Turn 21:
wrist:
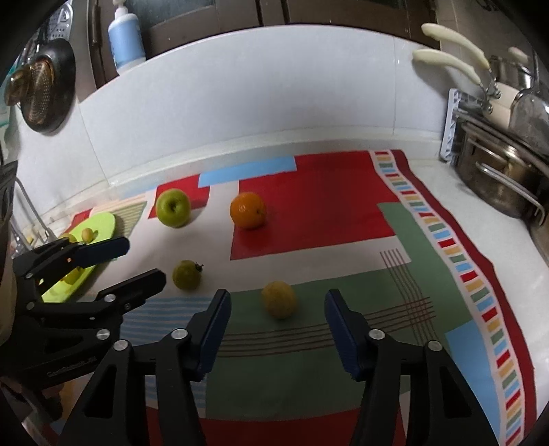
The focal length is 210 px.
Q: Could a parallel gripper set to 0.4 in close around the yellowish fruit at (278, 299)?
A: No.
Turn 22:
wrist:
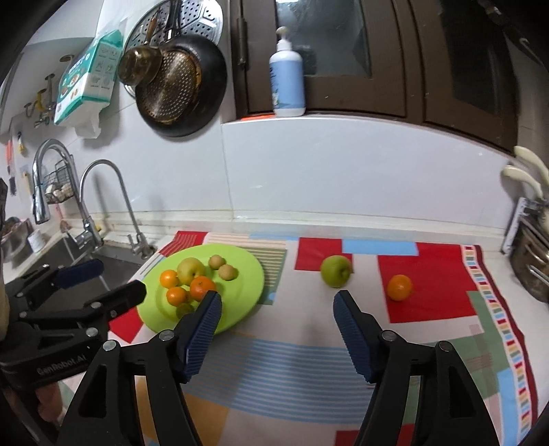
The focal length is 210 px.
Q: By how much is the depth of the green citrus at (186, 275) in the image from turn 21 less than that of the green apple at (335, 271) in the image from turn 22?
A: 5 in.
